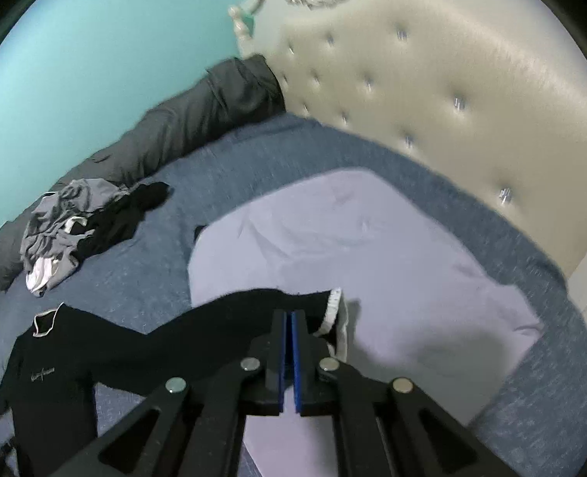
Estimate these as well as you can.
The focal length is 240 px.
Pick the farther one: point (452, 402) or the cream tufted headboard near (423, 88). cream tufted headboard near (423, 88)
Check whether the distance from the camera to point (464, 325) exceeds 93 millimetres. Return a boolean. True
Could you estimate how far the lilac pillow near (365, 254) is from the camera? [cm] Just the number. 19.6
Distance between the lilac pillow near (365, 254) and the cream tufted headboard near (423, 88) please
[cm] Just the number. 29.2
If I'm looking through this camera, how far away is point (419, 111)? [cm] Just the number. 30.6
